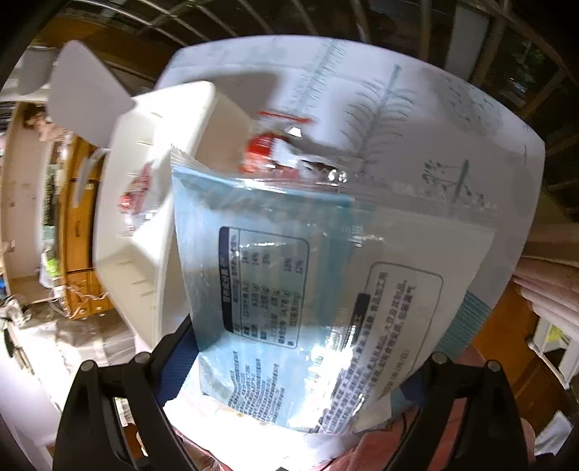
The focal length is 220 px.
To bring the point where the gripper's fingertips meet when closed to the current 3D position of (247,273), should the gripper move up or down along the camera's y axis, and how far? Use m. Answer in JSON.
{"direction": "up", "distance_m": 0.029}

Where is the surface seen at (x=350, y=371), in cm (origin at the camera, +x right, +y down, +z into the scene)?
(2.1, 4.3, 6.8)

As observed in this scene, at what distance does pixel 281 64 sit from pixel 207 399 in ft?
1.848

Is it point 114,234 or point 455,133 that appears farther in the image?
point 114,234

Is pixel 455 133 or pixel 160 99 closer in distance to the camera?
pixel 455 133

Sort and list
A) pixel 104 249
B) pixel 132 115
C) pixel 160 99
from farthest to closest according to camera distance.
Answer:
pixel 104 249, pixel 132 115, pixel 160 99

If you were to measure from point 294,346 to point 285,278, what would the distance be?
1.02 inches

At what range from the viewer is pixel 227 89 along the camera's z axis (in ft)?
0.820

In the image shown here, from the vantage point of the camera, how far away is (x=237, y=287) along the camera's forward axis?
0.231ft

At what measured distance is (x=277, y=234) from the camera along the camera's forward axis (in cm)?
6.2

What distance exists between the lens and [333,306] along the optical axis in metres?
0.063

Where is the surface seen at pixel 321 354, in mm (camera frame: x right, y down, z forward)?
(10, 35, 69)

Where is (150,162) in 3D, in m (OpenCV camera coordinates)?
(-0.245, -0.151, 0.311)

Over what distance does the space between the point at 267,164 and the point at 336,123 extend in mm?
86

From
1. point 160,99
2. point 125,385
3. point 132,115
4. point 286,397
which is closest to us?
point 125,385

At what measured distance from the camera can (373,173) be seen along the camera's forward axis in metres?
0.194

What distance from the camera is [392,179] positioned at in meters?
0.187

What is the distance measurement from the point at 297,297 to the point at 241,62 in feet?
1.141

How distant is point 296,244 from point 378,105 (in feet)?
0.688

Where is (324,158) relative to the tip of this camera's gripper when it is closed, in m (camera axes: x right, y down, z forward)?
(0.033, -0.129, 0.081)

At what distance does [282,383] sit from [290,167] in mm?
195

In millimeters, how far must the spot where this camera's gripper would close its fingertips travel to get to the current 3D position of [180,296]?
156

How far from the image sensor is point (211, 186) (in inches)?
2.61

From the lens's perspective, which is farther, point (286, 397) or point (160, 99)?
point (160, 99)

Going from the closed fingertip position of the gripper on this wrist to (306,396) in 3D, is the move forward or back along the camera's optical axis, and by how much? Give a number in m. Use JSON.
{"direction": "back", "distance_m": 0.052}

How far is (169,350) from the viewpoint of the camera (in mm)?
73

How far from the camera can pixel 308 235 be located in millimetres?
59
